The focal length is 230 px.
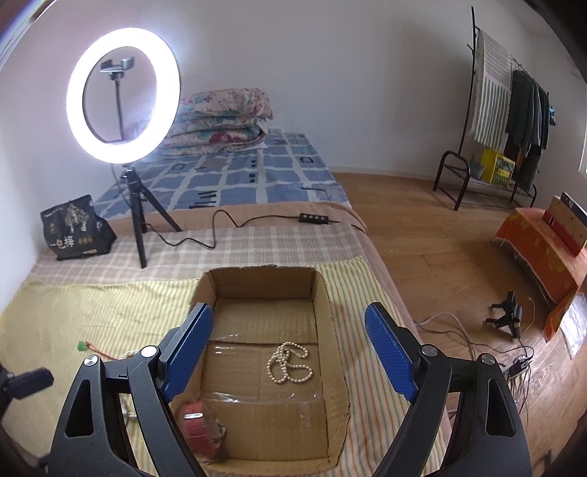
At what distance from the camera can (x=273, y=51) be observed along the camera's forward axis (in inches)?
42.02

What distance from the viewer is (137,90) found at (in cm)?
23.8

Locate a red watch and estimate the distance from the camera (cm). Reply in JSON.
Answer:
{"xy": [198, 427], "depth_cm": 15.1}

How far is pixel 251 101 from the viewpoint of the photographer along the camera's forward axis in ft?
2.88

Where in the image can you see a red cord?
(82, 345)

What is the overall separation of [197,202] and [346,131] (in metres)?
1.29

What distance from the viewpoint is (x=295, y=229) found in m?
0.50

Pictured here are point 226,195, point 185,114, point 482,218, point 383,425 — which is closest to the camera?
point 383,425

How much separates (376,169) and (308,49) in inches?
42.18

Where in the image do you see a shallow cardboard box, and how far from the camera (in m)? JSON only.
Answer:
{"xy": [331, 323], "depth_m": 0.249}

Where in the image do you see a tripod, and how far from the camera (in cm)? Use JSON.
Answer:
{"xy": [123, 97], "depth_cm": 24.2}

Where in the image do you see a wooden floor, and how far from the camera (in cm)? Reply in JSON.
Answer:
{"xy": [440, 264], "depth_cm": 88.3}

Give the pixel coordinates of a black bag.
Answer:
[75, 229]

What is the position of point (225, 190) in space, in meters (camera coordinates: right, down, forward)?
(-0.202, -0.169, 0.687)

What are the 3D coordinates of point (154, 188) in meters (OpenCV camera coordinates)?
(-0.488, -0.203, 0.703)

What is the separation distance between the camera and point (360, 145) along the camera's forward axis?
1541 mm

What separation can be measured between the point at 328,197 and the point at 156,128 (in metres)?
0.50

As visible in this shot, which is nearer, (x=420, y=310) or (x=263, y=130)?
(x=420, y=310)

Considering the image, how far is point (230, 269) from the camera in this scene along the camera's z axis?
0.31 m

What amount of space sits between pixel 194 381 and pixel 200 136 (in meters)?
1.08

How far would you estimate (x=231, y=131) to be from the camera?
0.99 m

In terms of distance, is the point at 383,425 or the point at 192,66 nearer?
the point at 383,425

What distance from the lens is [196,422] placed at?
156 mm
